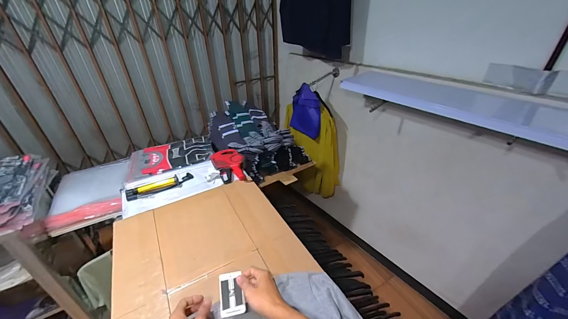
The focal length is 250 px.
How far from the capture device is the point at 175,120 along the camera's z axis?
81.34 inches

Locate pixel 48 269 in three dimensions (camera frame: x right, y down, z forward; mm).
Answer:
(-848, 398, 887)

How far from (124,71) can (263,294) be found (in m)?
1.910

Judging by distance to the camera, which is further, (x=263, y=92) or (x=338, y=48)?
(x=263, y=92)

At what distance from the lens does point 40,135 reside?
1.700 meters

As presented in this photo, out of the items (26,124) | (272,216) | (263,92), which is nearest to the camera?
(272,216)

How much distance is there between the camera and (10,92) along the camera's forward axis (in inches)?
60.90

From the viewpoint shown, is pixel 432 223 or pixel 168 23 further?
pixel 168 23

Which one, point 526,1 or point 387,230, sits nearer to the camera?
point 526,1

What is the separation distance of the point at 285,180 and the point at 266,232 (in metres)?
0.464

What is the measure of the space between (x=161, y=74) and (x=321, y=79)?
47.91 inches

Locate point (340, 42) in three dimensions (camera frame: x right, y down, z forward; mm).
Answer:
(324, -670, 1413)

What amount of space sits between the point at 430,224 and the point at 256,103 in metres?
1.680

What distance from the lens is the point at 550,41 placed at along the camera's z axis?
3.012ft

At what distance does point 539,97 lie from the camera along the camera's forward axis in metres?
0.994

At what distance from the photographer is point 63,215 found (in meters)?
0.938

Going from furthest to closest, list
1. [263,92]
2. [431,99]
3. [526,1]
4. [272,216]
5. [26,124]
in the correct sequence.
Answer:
[263,92] → [26,124] → [431,99] → [526,1] → [272,216]

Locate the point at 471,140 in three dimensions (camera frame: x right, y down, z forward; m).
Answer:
(0.879, -0.091, 1.151)

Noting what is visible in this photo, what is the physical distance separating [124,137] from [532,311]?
8.245 ft

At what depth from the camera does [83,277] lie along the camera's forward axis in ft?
3.490

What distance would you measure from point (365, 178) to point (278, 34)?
1385 mm

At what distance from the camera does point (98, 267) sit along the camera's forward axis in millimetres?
1093

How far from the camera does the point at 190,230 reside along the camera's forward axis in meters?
0.814
